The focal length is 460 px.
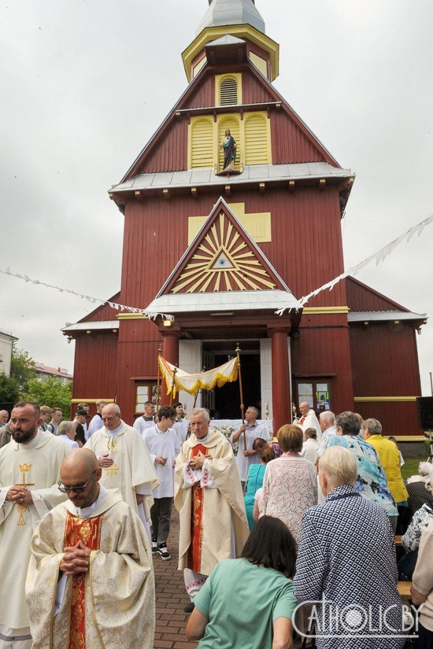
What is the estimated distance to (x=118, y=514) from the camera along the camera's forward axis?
271 centimetres

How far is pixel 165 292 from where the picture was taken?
13.5m

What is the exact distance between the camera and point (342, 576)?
2334mm

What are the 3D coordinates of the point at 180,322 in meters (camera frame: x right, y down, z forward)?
(-1.04, -0.05, 13.17)

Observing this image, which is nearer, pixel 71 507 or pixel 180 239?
pixel 71 507

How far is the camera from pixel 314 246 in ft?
53.3

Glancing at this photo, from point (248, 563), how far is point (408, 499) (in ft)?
13.3

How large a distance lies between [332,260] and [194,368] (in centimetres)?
607

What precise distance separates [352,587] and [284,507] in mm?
1945

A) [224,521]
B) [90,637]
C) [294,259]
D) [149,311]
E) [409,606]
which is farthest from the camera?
[294,259]

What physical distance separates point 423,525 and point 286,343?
9602 millimetres

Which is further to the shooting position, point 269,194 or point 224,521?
point 269,194

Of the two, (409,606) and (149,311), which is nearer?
(409,606)

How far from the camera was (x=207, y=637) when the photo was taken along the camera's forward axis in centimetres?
241

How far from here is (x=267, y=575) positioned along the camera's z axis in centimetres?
242

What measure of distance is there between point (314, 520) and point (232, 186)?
51.1 feet

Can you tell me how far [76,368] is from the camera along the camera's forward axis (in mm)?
18422

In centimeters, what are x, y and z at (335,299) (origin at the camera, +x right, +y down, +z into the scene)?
(411, -87, 1591)

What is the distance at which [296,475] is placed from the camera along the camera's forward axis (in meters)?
4.27

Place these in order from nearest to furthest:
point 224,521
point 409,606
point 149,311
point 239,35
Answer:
point 409,606, point 224,521, point 149,311, point 239,35

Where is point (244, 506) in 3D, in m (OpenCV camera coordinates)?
(0.30, 1.93, 4.89)

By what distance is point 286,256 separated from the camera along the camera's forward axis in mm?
16344

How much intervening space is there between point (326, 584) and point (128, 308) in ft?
38.4
